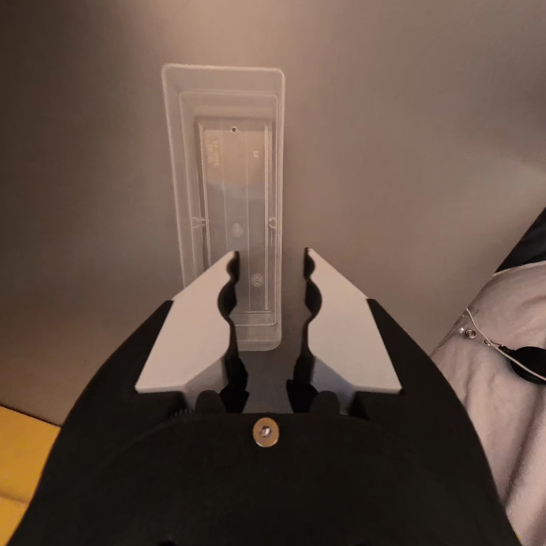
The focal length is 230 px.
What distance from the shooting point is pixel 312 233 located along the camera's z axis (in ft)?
0.537

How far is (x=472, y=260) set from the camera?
6.91 inches

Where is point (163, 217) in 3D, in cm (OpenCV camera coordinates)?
(-7.4, -3.8, 15.5)

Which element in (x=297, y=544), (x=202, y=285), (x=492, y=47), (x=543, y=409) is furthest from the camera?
(x=543, y=409)

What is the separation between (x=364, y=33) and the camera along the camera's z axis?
0.137 meters

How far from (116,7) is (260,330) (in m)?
0.213

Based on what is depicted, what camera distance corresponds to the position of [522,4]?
13.8 cm

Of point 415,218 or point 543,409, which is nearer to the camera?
point 415,218

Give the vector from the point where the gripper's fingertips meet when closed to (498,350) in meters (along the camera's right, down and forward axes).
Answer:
(0.213, 0.087, 0.063)

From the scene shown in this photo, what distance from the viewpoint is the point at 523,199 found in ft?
0.546

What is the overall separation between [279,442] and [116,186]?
0.170 m

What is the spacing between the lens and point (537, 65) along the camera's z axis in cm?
14.6

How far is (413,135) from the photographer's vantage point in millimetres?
152

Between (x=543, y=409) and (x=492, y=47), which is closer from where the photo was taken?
(x=492, y=47)

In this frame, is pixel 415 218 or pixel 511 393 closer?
pixel 415 218

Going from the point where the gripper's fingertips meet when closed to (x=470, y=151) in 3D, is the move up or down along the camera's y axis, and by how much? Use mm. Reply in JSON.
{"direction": "up", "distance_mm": 69}

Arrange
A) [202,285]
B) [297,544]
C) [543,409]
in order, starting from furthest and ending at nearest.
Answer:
1. [543,409]
2. [202,285]
3. [297,544]

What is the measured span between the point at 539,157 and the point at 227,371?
0.245 meters

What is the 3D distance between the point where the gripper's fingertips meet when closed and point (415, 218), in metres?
0.107

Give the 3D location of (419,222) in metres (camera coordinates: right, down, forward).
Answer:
(0.106, -0.037, 0.166)

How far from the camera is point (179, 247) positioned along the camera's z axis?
160 mm

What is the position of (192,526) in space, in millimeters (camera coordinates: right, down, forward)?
(-14, 43, 39)

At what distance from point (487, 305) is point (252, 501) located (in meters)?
0.294

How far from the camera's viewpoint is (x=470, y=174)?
16.0 centimetres

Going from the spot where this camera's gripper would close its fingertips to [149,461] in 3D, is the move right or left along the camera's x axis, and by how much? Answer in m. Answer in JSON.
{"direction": "left", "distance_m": 0.024}

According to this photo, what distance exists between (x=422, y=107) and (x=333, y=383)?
0.590 ft

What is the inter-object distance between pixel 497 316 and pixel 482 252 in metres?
0.099
